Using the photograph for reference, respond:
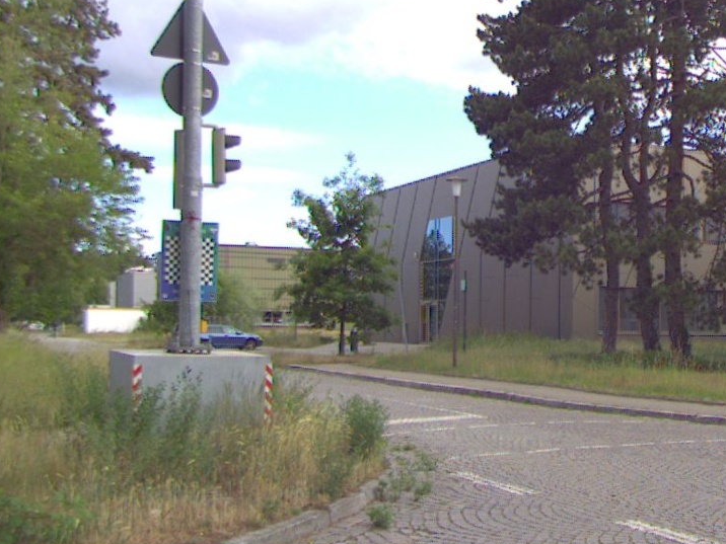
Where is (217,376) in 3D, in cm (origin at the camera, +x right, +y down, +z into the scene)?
(-145, 104, 1066)

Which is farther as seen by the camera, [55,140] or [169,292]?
[55,140]

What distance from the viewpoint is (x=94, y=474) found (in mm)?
7708

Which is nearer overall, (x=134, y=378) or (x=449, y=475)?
(x=449, y=475)

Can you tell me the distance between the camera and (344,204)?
39715mm

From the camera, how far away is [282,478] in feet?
27.2

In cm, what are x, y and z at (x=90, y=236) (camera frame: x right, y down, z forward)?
(-943, -116, 3775)

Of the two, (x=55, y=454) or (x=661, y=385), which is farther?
(x=661, y=385)

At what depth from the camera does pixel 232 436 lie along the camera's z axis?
9.23 m

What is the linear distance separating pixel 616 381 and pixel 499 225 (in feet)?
40.1

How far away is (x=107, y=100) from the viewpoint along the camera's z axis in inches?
2041

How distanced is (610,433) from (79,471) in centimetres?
710

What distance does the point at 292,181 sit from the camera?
39.7 meters

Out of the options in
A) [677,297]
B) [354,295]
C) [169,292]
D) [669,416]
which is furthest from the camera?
[354,295]

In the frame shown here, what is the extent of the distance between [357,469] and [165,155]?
443cm

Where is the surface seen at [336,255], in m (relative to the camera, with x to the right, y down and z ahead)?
(-0.90, -0.59, 39.07)

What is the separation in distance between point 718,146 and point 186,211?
3026 cm

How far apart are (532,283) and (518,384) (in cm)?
2822

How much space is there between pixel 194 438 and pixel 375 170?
106 feet

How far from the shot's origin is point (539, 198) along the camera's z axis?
2996cm

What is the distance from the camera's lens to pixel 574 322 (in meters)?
46.5

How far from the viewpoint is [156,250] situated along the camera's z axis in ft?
37.5

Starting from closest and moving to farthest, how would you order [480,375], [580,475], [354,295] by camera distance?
[580,475]
[480,375]
[354,295]
